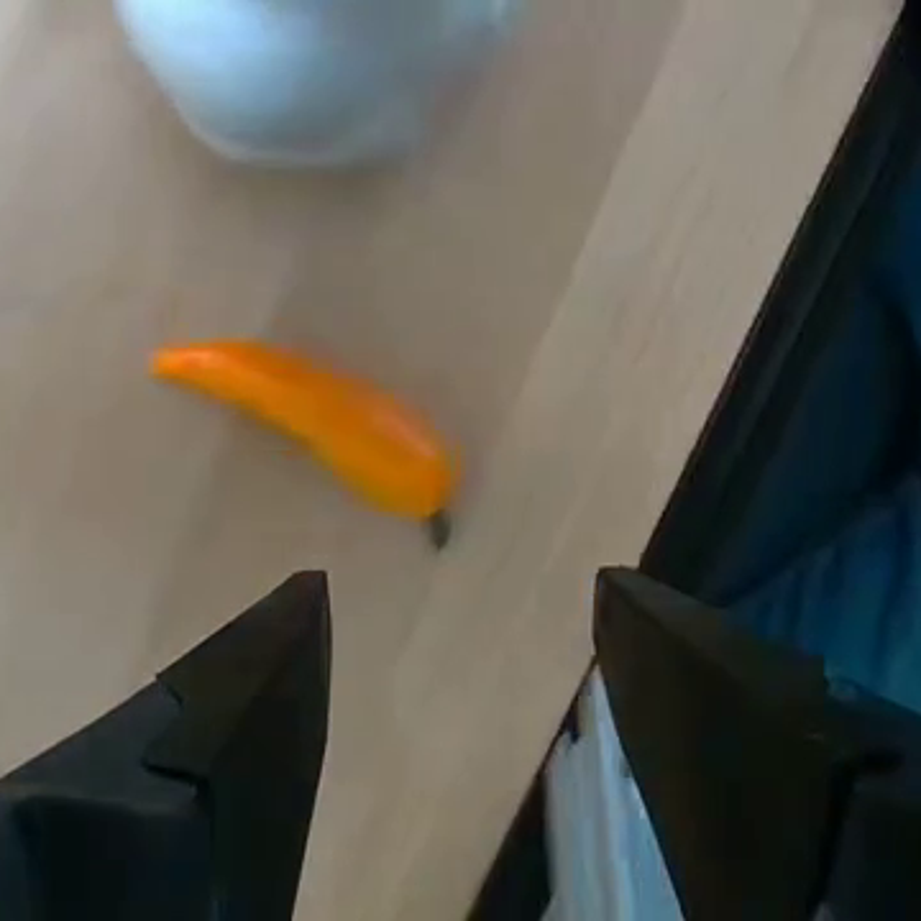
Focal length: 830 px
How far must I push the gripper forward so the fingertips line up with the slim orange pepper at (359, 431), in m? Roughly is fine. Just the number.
0.03

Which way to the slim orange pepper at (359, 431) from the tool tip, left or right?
left

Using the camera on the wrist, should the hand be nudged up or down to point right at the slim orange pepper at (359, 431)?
up

